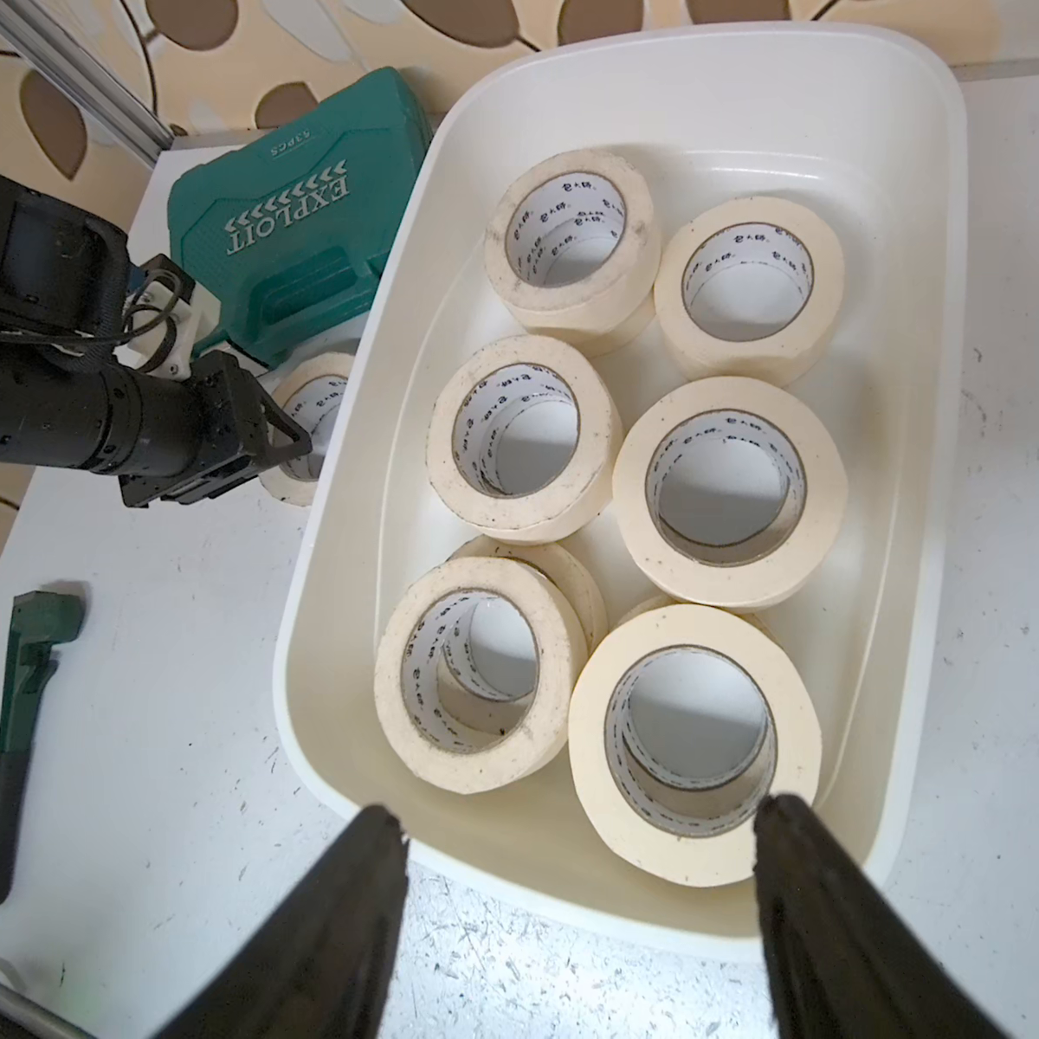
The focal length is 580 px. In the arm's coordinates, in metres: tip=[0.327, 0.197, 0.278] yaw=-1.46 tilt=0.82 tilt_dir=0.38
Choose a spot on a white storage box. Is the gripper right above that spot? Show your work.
White storage box: pixel (939, 269)
Going straight down, the gripper lands at: (687, 754)
Gap right in the picture: about 0.143 m
Gap up in the picture: about 0.220 m
Picture right, in the arm's axes = (cos(yaw), sin(yaw)) = (cos(-1.46), sin(-1.46)) = (0.111, -0.994)
Picture up, in the arm's axes = (-sin(yaw), cos(yaw)) = (0.994, 0.111)
Move = gap right * picture right + gap up * picture up = 0.143 * (0.111, -0.994) + 0.220 * (0.994, 0.111) = (0.235, -0.118) m
Goal = tip + move = (0.327, 0.197) + (0.235, -0.118) = (0.562, 0.079) m
Length of the move = sqrt(0.235^2 + (-0.118)^2) = 0.263 m
Lined up (within 0.02 m)? 0.263 >= 0.02, so no
